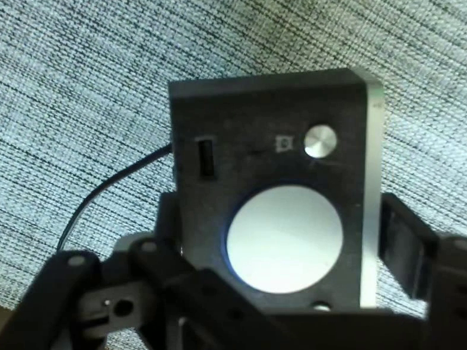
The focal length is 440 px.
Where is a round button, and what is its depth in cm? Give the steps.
Pixel: (285, 228)
Opposite edges: (226, 239), (342, 239)
Apparent size = 342 - 226 = 116 px
Actual size: about 3.8 cm
Depth = focal length * actual size / apparent size = 440 * 3.8 / 116 = 14.4 cm
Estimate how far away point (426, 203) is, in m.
0.249
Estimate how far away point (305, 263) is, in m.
0.144
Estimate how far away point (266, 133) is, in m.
0.135
